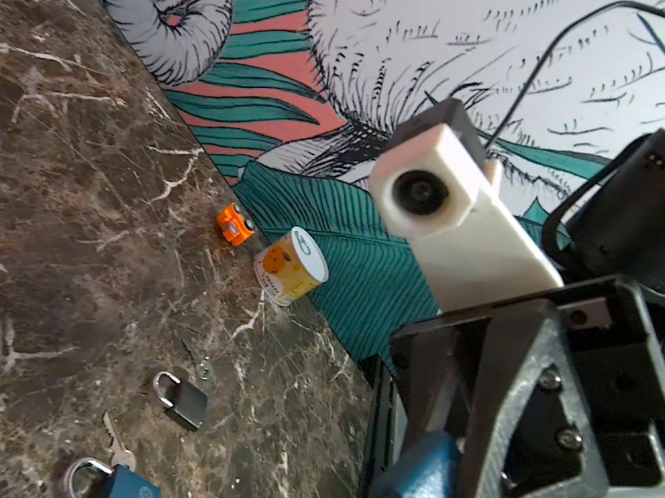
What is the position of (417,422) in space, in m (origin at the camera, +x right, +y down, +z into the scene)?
(0.028, 0.056, 0.156)

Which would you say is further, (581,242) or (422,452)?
(581,242)

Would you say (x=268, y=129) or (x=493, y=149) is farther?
(x=268, y=129)

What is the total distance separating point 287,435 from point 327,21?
49.3 cm

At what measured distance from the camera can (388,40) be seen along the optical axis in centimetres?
61.5

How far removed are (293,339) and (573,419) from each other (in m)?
0.418

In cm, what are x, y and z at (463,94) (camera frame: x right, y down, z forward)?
(16.6, -18.7, 62.0)

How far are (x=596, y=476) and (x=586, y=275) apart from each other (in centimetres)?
10.4

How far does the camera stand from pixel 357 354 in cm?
77.1

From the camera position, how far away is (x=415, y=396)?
6.61 inches

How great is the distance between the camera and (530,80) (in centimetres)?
57.7

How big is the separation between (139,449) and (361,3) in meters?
0.554

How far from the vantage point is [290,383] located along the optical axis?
501 millimetres

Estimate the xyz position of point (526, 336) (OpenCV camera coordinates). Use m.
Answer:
(0.067, 0.029, 0.164)

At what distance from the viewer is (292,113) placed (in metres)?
0.664

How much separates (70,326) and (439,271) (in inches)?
10.11

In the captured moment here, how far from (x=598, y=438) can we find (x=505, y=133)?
1.686ft

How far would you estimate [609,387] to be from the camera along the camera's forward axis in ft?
0.569

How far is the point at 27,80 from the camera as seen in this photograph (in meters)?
0.391

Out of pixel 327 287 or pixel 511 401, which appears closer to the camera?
pixel 511 401

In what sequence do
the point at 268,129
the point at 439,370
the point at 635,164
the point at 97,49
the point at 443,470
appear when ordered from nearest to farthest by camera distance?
the point at 443,470
the point at 439,370
the point at 635,164
the point at 97,49
the point at 268,129

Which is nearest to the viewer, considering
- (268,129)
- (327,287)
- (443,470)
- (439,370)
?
(443,470)

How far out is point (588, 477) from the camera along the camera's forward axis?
162 millimetres
